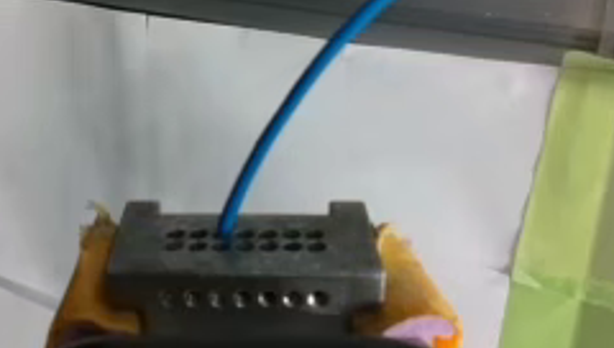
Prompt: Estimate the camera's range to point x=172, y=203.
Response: The camera sees point x=172, y=203 at a depth of 15.5 inches.

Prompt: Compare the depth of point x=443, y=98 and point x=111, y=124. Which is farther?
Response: Of the two, point x=443, y=98 and point x=111, y=124, the farther is point x=111, y=124.

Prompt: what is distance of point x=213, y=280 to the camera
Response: In camera coordinates, point x=213, y=280 has a depth of 4.8 inches.

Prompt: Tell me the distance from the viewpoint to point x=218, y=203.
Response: Point x=218, y=203 is at a depth of 15.0 inches.

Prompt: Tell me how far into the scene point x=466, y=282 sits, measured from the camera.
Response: Along the camera's viewing axis, point x=466, y=282 is 13.5 inches out.

